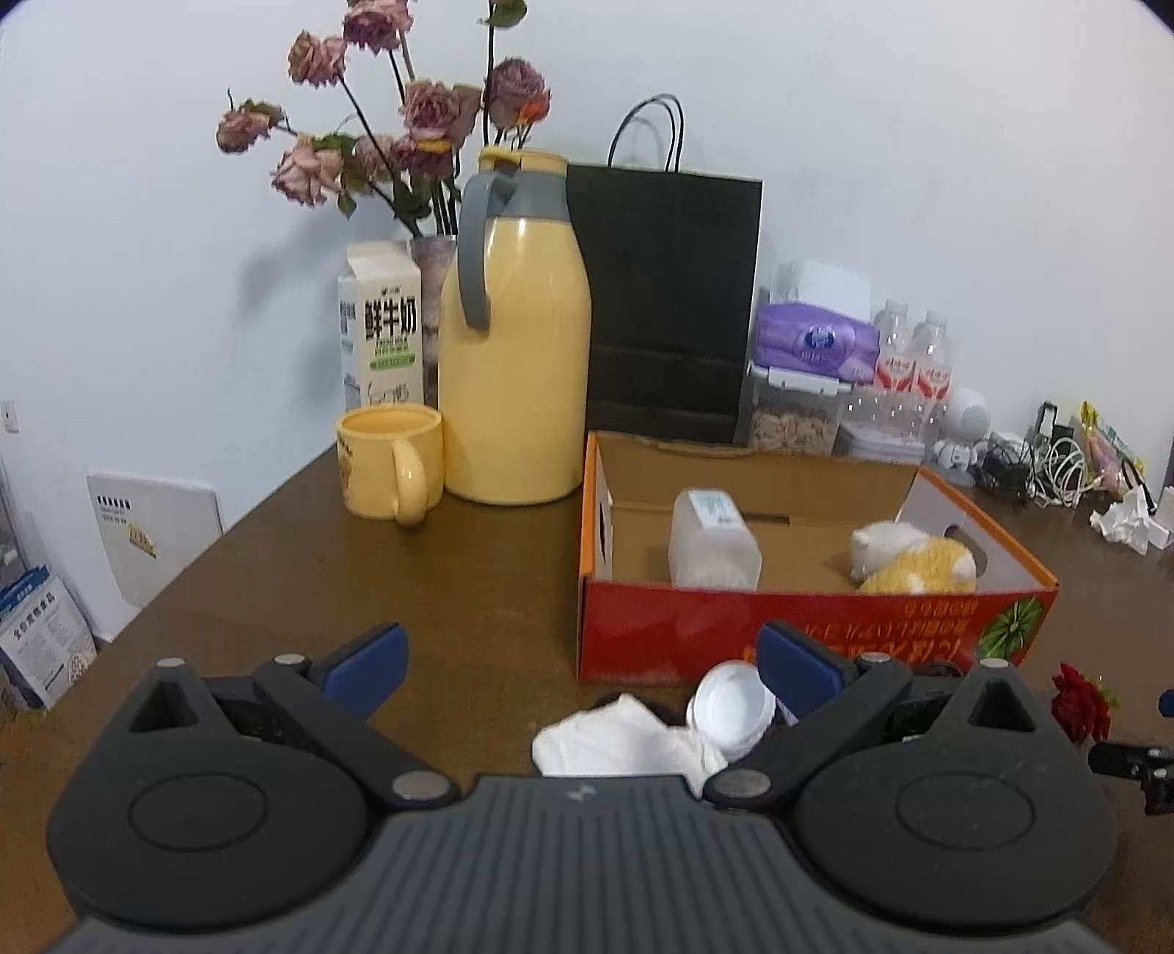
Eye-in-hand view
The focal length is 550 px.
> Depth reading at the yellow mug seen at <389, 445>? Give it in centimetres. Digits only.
42.1
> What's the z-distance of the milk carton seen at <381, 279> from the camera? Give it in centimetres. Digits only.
49.8
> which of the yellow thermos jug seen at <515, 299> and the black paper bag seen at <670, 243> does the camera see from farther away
black paper bag
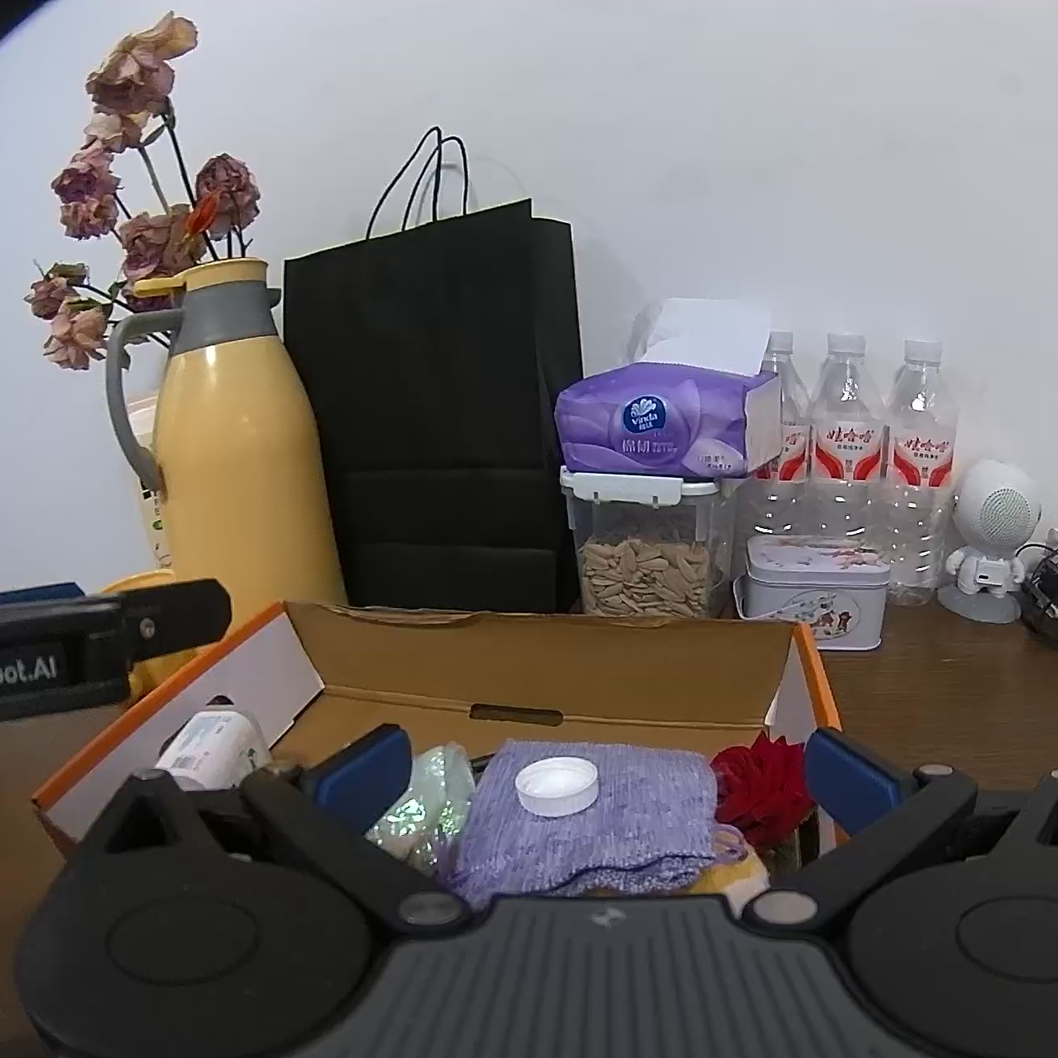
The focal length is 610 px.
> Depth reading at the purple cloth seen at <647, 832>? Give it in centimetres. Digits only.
17.0
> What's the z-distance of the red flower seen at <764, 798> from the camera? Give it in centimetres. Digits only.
22.5
